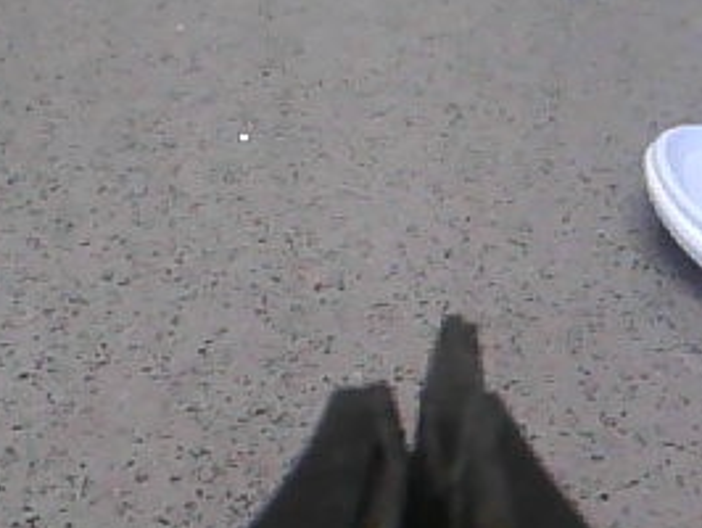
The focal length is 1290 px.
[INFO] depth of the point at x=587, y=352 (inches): 14.6
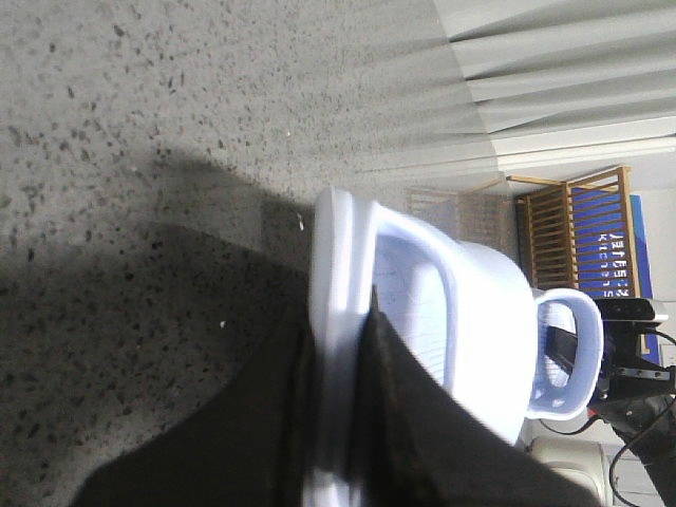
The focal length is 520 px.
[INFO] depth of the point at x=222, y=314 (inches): 6.7
